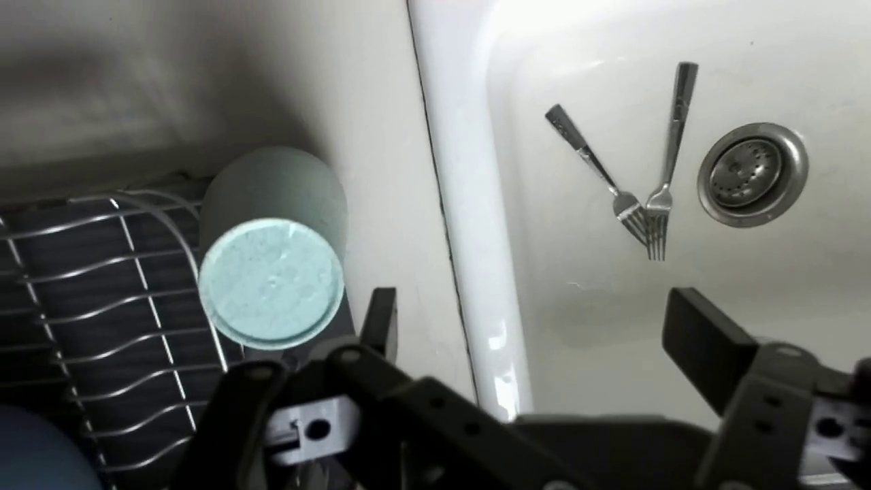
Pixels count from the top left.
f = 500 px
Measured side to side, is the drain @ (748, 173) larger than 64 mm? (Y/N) Y.
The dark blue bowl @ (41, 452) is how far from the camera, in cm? 34.3
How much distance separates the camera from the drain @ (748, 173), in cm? 54.9
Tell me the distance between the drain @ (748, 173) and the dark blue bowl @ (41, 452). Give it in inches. 26.9
